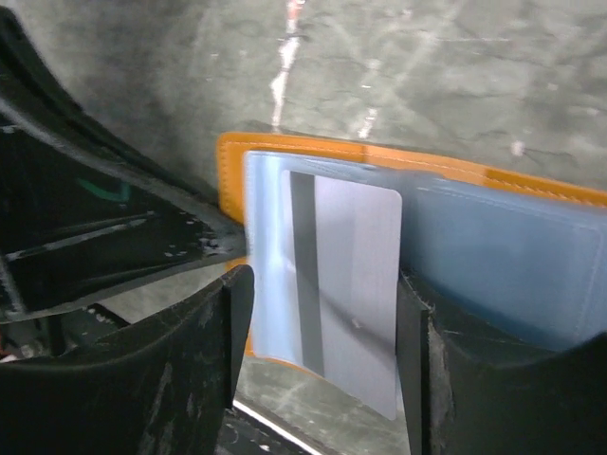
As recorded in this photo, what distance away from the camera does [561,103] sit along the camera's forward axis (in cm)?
10.9

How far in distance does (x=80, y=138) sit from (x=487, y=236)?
0.138m

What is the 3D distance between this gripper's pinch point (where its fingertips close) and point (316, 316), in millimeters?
26

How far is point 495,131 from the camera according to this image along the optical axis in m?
0.120

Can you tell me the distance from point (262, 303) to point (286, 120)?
7.7 cm

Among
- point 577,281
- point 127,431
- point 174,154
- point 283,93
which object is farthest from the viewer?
point 174,154

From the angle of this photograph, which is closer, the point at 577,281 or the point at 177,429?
the point at 177,429

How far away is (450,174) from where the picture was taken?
13.0cm

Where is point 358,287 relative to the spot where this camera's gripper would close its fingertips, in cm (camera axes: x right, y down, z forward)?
(1.4, 0.4, 0.1)

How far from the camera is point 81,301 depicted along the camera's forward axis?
156 millimetres

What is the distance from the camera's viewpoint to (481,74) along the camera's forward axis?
11.7 cm

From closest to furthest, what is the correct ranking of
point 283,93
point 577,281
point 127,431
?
point 127,431 < point 577,281 < point 283,93

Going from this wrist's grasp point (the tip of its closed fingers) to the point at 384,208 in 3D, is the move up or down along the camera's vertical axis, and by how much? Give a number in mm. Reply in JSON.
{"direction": "up", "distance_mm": 24}

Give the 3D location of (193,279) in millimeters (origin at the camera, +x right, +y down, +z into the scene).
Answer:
(-55, 26, 212)

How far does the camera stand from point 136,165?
0.156m

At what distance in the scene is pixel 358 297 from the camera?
15.2 centimetres

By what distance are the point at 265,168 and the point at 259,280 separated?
4.7cm

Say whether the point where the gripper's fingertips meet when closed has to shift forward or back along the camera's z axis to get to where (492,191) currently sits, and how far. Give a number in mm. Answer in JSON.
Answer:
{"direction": "back", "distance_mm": 26}

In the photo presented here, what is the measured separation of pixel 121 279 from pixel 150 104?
0.257ft

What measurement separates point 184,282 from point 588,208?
0.591ft

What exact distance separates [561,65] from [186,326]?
0.118 metres

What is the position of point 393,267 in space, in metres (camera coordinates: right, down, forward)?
(0.031, 0.014, 0.139)

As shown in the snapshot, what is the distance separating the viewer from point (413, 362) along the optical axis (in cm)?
10.5

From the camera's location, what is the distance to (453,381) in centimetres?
7.1

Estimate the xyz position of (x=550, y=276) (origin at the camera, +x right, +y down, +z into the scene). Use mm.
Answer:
(75, 15, 118)

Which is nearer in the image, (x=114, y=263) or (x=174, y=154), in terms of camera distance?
(x=114, y=263)

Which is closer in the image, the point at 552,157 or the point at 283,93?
the point at 552,157
